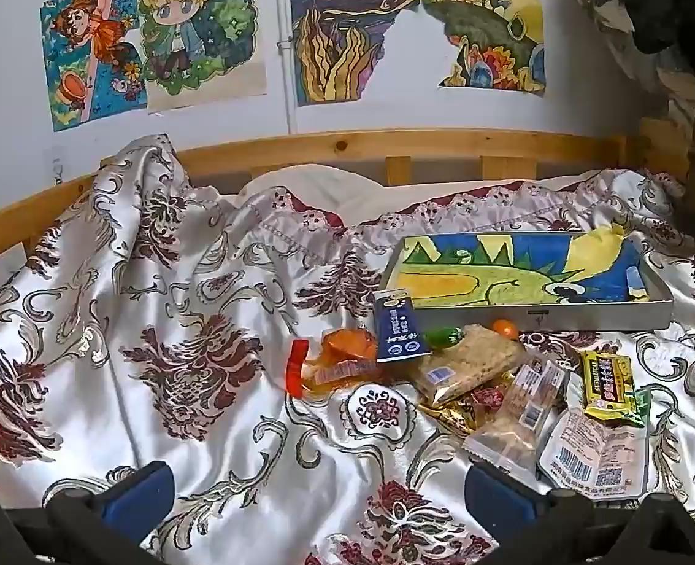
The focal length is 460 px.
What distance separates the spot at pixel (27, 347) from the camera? 33.5 cm.
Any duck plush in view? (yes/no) No.
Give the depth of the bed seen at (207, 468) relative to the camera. 30.0 cm.
